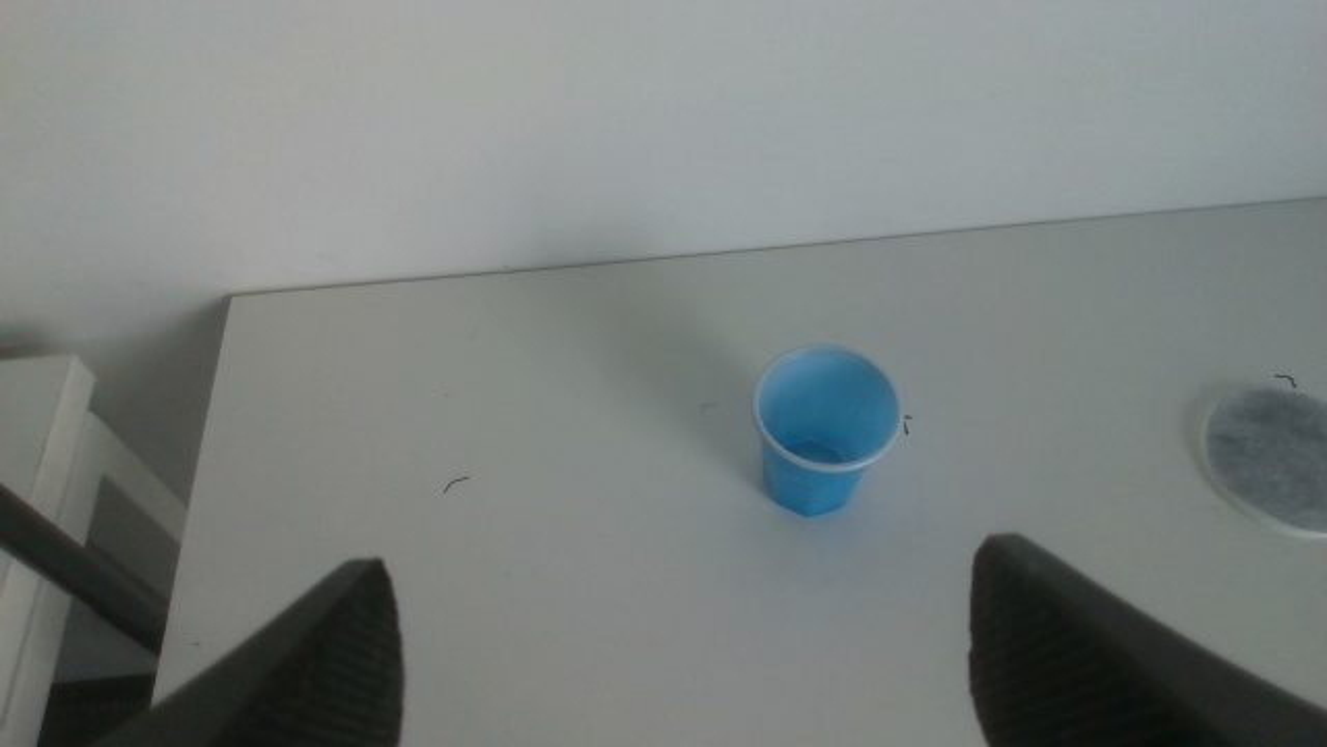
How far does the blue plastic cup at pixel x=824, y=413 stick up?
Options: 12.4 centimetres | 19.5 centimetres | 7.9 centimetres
7.9 centimetres
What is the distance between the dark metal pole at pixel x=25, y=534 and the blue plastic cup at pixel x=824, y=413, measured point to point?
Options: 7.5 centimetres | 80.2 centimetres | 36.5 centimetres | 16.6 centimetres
36.5 centimetres
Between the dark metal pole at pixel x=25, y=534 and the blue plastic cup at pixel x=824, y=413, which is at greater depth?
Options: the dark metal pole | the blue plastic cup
the blue plastic cup
